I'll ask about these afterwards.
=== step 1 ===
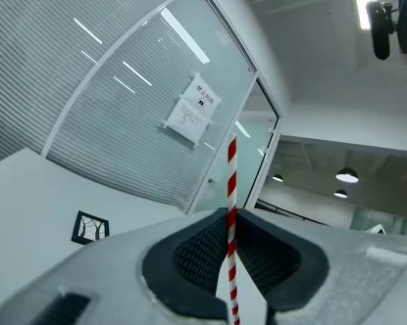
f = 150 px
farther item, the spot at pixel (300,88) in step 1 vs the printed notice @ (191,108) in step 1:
the spot at pixel (300,88) in step 1
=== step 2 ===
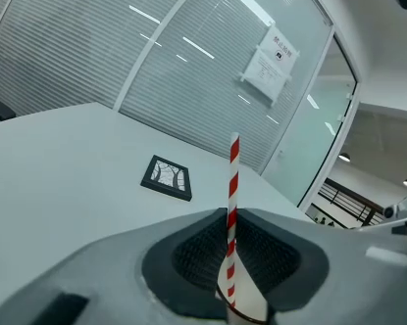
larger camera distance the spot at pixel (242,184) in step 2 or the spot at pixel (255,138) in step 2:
the spot at pixel (255,138) in step 2
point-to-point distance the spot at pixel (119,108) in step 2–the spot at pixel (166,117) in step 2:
250 millimeters
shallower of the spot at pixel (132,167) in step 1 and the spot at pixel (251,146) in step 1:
the spot at pixel (132,167) in step 1
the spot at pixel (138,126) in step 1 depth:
906 millimeters
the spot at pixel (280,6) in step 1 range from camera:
1124 millimeters
